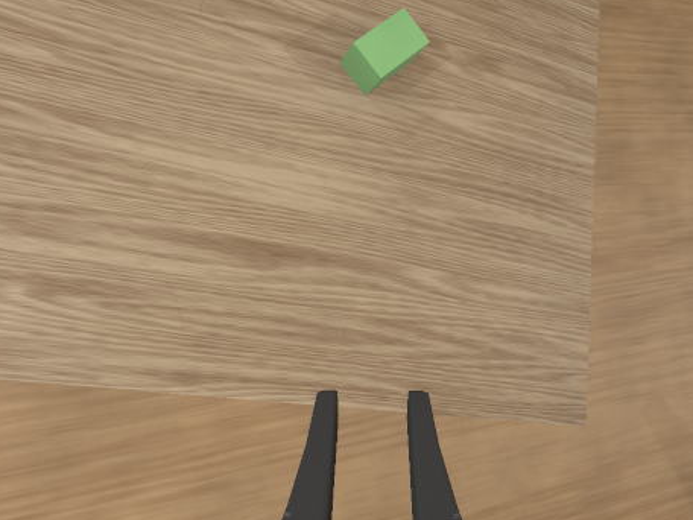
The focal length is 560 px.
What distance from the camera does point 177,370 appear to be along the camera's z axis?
1.154 feet

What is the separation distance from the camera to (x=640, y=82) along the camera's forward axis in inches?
20.06

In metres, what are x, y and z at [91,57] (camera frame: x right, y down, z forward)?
(-0.159, -0.128, 0.359)

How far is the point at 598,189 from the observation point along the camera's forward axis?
477 millimetres

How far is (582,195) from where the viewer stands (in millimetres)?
470

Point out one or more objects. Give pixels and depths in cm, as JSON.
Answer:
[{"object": "block", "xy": [383, 50], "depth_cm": 39.0}]

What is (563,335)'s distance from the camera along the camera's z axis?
17.55 inches

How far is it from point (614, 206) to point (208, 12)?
362 mm

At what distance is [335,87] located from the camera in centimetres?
40.9

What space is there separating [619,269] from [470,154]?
168 millimetres

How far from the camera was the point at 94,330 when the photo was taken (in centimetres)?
34.0

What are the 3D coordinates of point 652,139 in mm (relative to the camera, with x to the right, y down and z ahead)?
(283, -112, 505)

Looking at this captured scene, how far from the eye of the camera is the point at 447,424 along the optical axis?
0.404 meters
